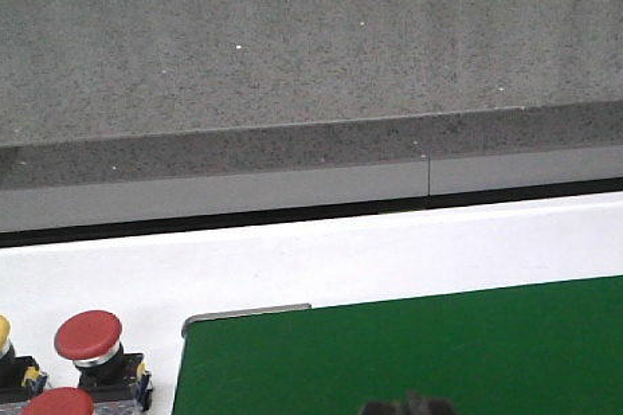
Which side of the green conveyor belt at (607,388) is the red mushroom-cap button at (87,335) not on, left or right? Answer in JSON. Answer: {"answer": "right"}
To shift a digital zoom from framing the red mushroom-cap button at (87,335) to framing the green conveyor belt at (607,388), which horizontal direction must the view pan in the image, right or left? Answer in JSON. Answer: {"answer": "right"}
